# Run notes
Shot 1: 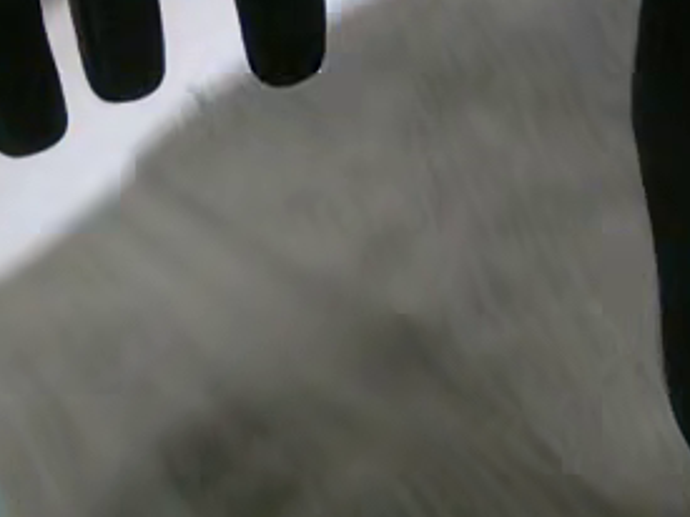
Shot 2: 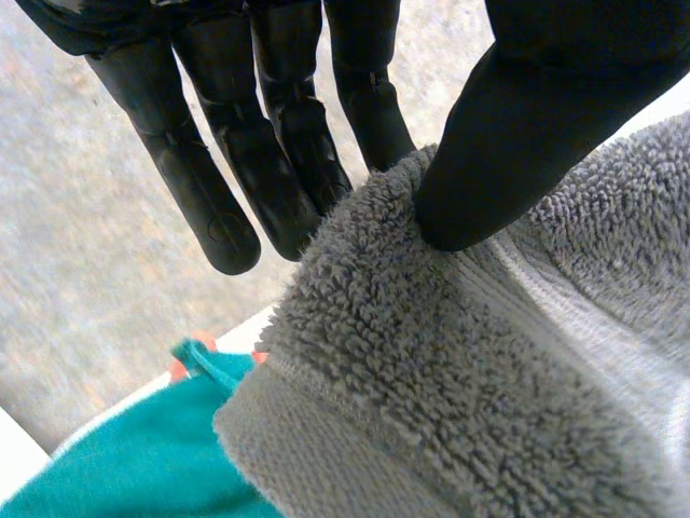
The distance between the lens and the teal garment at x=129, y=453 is 0.304 m.
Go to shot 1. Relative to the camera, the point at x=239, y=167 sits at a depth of 0.328 m.
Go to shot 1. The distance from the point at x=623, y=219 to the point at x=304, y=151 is 0.113 m.
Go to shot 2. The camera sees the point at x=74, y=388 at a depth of 0.604 m.
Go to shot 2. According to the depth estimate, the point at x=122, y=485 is 0.264 m from the camera.
